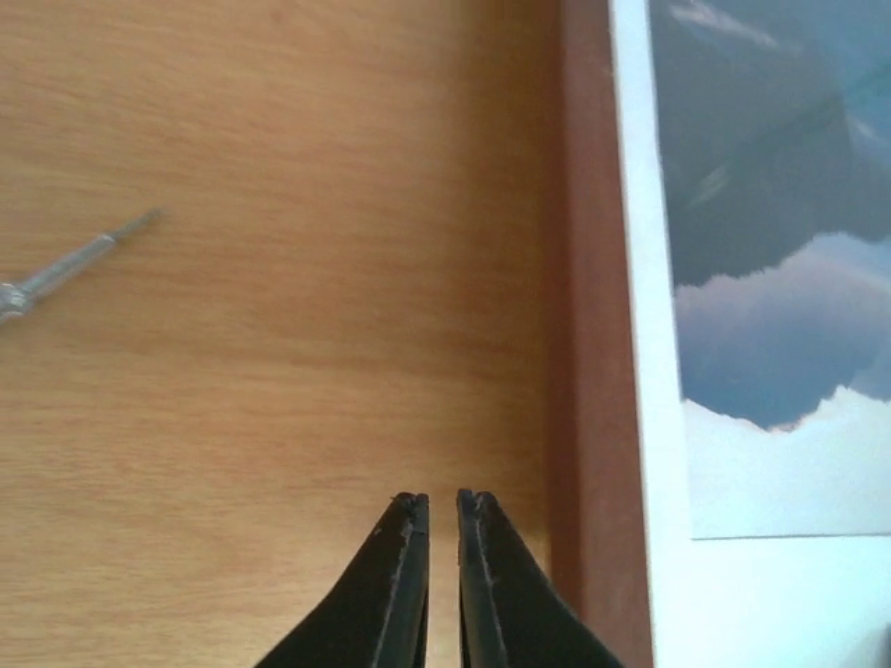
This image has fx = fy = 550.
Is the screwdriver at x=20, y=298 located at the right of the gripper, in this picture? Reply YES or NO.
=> NO
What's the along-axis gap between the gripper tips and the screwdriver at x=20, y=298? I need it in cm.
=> 11.5
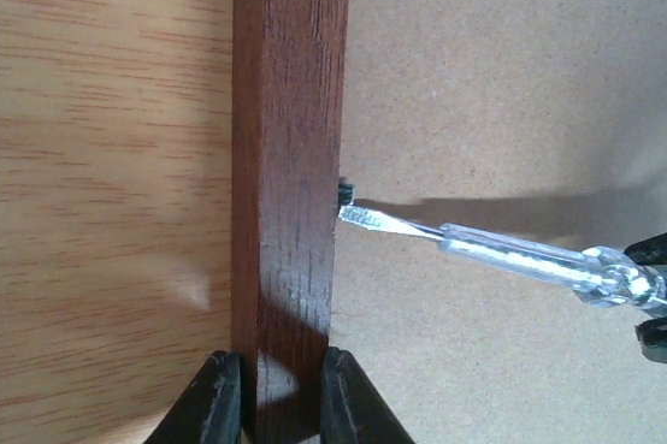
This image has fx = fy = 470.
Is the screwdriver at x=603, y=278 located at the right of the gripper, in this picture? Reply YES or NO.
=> YES
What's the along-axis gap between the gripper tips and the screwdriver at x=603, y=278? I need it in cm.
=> 1.4
